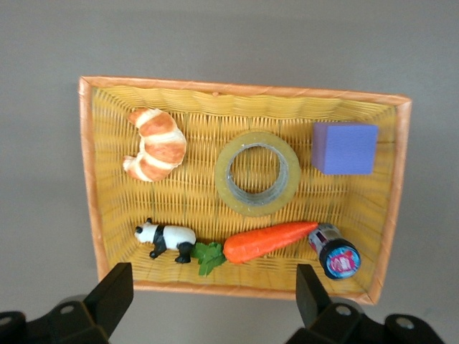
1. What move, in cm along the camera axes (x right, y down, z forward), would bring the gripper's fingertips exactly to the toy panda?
[-8.3, 2.7, 23.5]
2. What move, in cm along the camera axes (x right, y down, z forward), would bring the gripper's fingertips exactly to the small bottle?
[14.5, 4.0, 18.4]
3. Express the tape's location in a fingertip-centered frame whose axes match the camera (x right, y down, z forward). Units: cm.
[5.3, -2.4, 20.7]
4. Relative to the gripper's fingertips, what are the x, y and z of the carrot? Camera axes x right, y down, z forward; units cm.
[2.9, 4.2, 23.7]
